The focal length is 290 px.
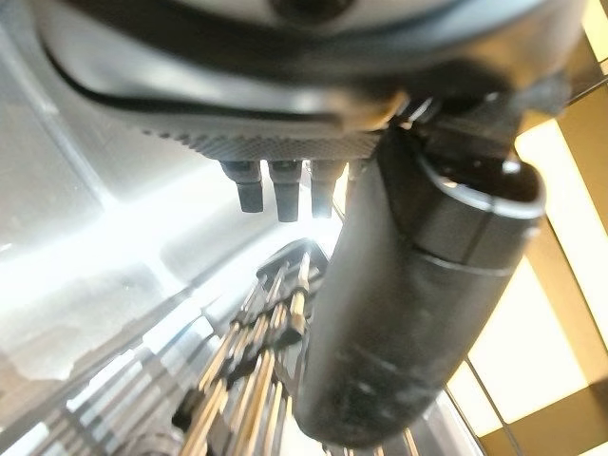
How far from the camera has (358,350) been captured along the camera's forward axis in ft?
0.223

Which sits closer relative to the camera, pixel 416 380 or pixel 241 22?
pixel 241 22

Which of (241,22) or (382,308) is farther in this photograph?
(382,308)

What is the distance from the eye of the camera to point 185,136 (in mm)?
67

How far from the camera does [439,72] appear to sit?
4.5cm

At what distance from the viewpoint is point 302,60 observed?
0.043 meters

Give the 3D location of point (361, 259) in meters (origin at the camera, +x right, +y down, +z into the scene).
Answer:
(0.009, 0.004, 0.062)

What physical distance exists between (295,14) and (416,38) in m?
0.017

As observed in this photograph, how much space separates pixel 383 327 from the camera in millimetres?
63

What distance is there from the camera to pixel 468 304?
0.183 feet

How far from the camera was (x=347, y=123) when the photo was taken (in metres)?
0.055

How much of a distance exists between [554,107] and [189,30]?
0.203 feet

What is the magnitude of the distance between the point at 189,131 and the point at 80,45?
2.1 cm

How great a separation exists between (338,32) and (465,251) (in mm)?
39

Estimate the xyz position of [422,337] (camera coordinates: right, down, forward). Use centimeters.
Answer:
(2.2, 2.0, 6.1)

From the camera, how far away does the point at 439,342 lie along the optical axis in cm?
6.1

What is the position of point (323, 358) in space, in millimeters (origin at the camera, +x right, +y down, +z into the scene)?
(2, 32, 77)

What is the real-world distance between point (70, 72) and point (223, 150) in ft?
0.125

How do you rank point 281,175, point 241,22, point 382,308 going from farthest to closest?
point 281,175 → point 382,308 → point 241,22

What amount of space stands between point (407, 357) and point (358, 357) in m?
0.011

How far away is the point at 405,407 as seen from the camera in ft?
0.231

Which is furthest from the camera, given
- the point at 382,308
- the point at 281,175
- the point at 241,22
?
the point at 281,175

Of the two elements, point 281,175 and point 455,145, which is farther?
point 281,175
